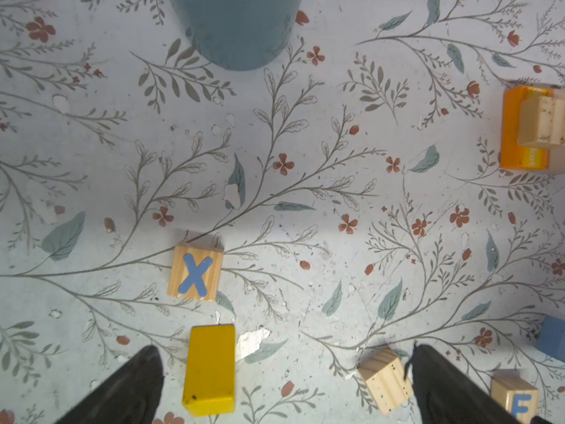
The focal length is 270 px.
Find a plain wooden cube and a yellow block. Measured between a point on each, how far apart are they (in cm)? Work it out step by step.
Plain wooden cube: pixel (381, 373), depth: about 19.0 cm
Yellow block: pixel (211, 376), depth: about 16.5 cm
Offset across the image: about 11.5 cm
Depth offset = 19.0 - 16.5 = 2.5 cm
Straight-line distance = sqrt(offset across the image^2 + depth offset^2) = sqrt(11.5^2 + 2.5^2) = 11.8 cm
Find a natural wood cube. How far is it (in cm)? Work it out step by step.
Position in the image: (195, 272)
Opposite edges: (191, 298), (199, 248)
Size in the image = sqrt((199 - 191)^2 + (298 - 248)^2) = 51 px
True size: about 3.0 cm
Distance from the camera = focal length * true size / size in the image = 270 * 3.0 / 51 = 15.9 cm
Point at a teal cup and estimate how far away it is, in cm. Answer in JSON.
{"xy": [237, 17], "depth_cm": 12.3}
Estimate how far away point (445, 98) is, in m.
0.207
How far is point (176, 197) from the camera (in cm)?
17.9
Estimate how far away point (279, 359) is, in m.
0.193
